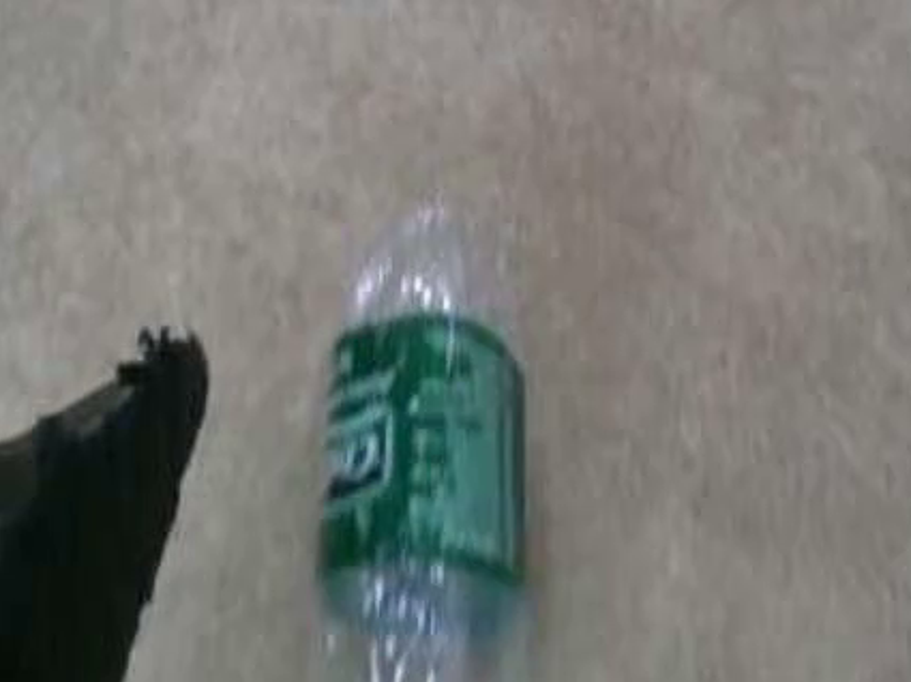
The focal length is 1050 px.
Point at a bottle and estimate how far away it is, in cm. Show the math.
Pixel: (421, 530)
Edge pixels: (319, 626), (527, 637)
Size in the image = sqrt((527 - 319)^2 + (637 - 626)^2) = 208 px
Real size: about 5.6 cm
Distance = focal length * real size / size in the image = 1050 * 5.6 / 208 = 28.3 cm
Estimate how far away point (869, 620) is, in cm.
31.9
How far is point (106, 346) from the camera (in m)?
0.356
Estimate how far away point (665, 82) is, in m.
0.400
